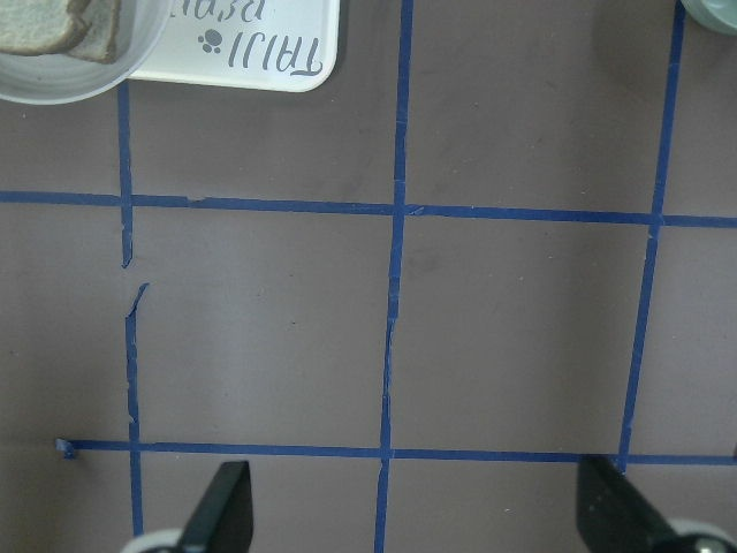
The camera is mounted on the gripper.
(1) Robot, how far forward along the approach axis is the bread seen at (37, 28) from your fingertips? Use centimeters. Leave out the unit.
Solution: 20
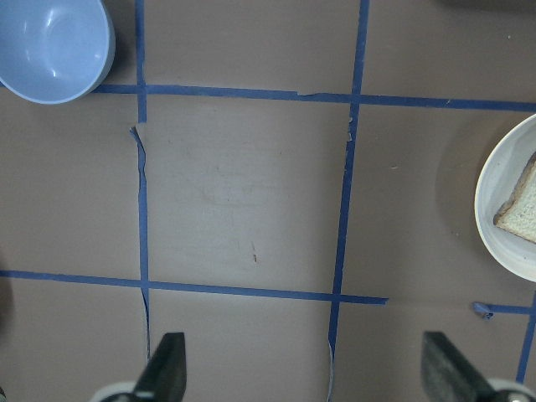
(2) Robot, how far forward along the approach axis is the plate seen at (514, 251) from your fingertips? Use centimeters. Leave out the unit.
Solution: 29
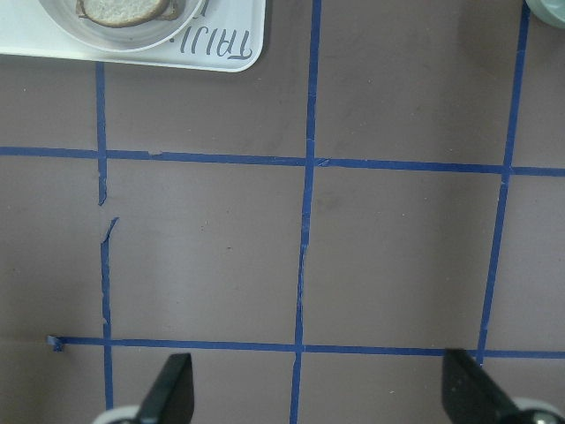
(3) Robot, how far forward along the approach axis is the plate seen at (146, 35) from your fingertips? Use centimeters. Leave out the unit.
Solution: 32
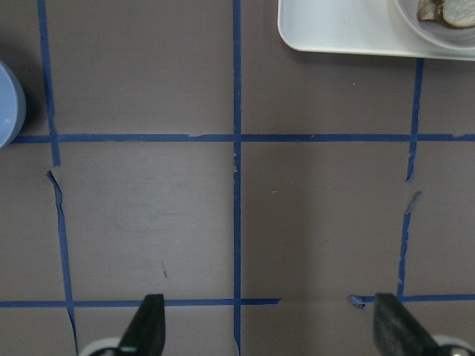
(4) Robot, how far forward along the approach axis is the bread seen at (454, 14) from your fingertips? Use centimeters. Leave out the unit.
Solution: 28
